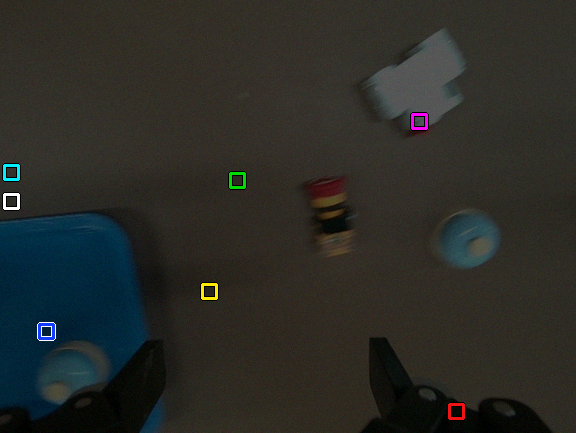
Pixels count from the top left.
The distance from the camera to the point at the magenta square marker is 323 millimeters.
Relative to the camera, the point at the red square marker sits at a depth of 102 millimeters.
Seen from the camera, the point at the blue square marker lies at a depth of 381 millimeters.
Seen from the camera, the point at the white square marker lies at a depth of 352 millimeters.
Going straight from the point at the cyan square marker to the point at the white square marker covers 30 millimeters.
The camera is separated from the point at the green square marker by 360 millimeters.
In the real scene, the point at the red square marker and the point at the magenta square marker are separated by 275 millimeters, point to point.
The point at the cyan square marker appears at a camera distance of 347 millimeters.
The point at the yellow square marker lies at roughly 383 millimeters from the camera.
